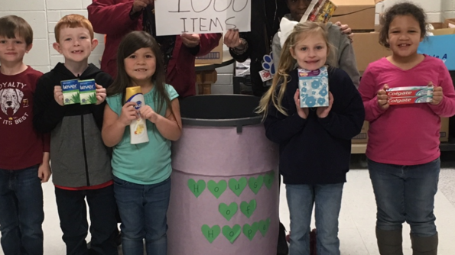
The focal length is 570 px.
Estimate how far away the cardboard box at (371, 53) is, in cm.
367.6
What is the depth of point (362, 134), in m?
3.84
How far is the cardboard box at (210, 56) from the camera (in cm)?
402.0
